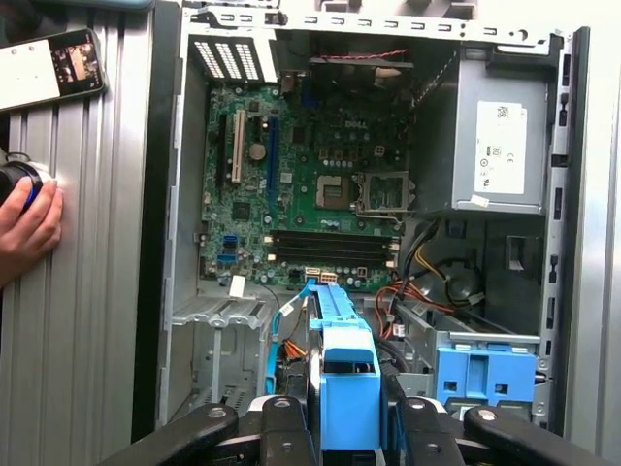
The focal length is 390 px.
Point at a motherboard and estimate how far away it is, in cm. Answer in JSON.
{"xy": [307, 193], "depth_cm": 47.1}
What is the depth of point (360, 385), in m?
0.135
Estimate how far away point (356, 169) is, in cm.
47.0
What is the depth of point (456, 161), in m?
0.330
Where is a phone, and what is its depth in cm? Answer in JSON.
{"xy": [50, 68], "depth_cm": 47.7}
